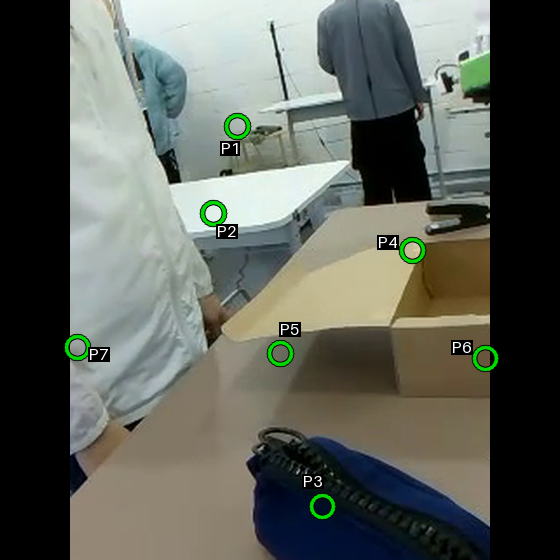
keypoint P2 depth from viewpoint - 59.6 inches
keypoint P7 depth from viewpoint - 29.0 inches
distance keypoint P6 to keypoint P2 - 40.0 inches
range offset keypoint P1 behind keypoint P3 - 176.3 inches
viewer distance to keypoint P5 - 31.0 inches
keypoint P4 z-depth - 31.0 inches
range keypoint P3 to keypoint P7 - 17.2 inches
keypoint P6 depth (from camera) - 23.4 inches
